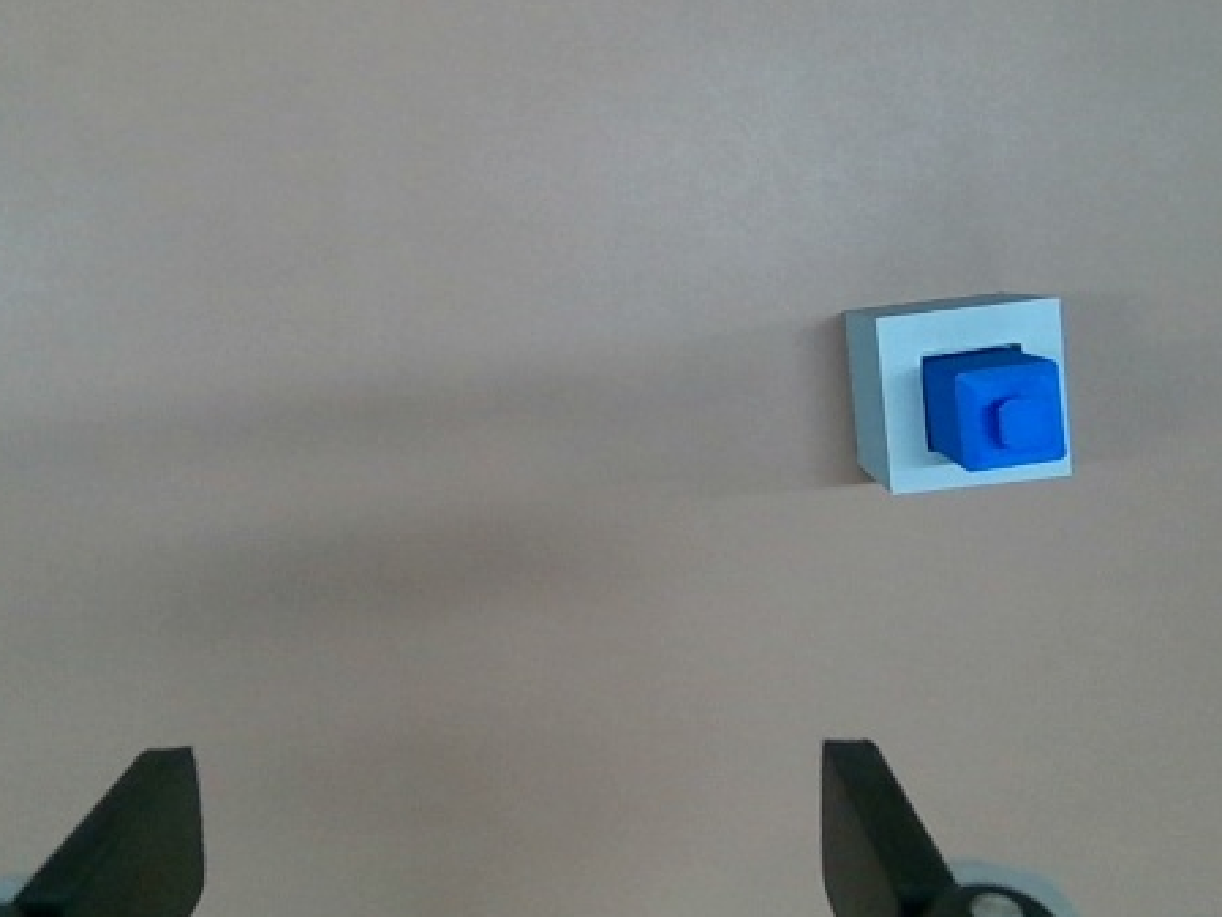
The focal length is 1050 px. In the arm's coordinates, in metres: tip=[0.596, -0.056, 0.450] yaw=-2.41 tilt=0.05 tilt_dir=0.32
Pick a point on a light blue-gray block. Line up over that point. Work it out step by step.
Light blue-gray block: at (896, 336)
Spot straight below the gripper: (613, 384)
Error right in the image ≈ 0.143 m
Error up in the image ≈ 0.030 m
Image right, in the arm's axes = (cos(yaw), sin(yaw)) = (cos(-2.41), sin(-2.41)) = (-0.744, -0.668)
Image up, in the arm's axes = (-sin(yaw), cos(yaw)) = (0.668, -0.744)
Move = error right · image right + error up · image up = 0.143 · (-0.744, -0.668) + 0.030 · (0.668, -0.744) = (-0.086, -0.118) m
New position = tip + move = (0.596, -0.056) + (-0.086, -0.118) = (0.510, -0.174) m
Distance to move = √((-0.086)² + (-0.118)²) = 0.146 m
Lined up already (within 0.02 m)? 0.146 ≥ 0.02, so no
